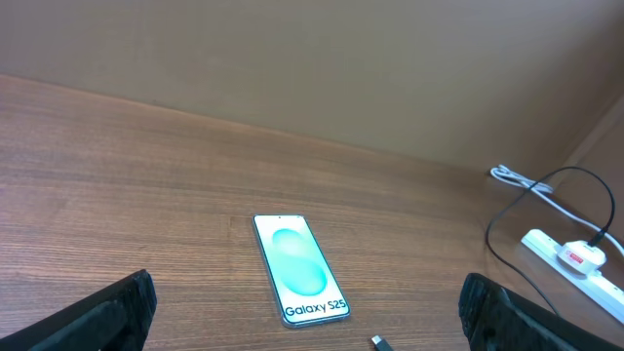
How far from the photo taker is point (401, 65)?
63.1cm

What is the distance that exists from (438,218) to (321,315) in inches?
13.29

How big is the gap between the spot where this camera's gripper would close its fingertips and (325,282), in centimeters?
24.5

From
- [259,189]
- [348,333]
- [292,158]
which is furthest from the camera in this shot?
[292,158]

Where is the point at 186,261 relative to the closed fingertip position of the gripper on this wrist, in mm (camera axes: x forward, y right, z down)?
(208, -120, 49)

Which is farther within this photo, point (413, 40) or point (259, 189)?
point (413, 40)

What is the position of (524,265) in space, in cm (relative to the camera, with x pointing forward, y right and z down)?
(51.0, 34.5, 14.6)

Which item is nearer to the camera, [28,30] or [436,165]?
[28,30]

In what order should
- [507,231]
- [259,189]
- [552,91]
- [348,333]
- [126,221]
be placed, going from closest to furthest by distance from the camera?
[348,333]
[126,221]
[259,189]
[507,231]
[552,91]

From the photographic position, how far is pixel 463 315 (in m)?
0.094

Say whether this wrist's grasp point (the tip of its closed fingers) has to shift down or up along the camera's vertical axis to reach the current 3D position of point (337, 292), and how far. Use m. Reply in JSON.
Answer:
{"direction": "down", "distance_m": 0.085}

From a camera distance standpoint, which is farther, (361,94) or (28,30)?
(361,94)

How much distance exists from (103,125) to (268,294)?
35.2 centimetres

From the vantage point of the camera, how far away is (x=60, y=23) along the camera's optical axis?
0.460 meters

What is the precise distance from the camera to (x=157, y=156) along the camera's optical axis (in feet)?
1.415

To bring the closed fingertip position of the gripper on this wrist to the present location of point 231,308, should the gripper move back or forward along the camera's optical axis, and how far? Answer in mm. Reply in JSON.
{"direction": "forward", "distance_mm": 183}

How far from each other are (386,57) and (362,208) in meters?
0.312

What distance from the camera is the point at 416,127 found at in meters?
0.726

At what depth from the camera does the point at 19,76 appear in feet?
1.587

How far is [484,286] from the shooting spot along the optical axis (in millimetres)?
84

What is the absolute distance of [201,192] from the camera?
0.398m

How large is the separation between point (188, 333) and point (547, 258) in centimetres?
58.9

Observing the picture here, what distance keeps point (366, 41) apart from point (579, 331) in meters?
0.597

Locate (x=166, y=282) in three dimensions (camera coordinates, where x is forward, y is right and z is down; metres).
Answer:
(0.278, -0.129, 0.094)

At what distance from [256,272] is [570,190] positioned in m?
0.986

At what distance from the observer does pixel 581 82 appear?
77.3 centimetres

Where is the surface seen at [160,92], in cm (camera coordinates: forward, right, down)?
(54.7, -26.4, -14.6)
